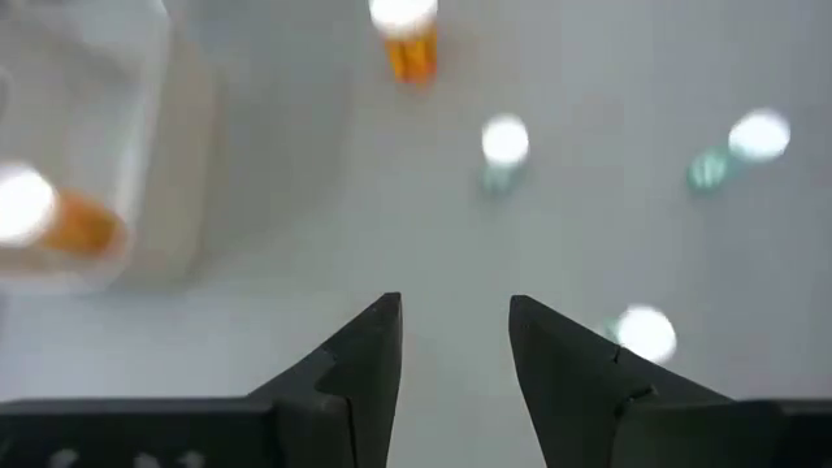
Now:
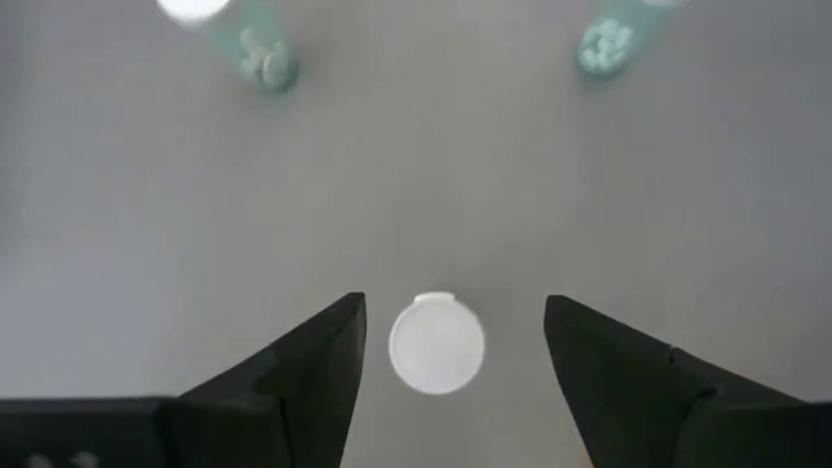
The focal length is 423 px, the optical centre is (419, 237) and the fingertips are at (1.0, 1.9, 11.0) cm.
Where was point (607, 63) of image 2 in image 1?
[710, 182]
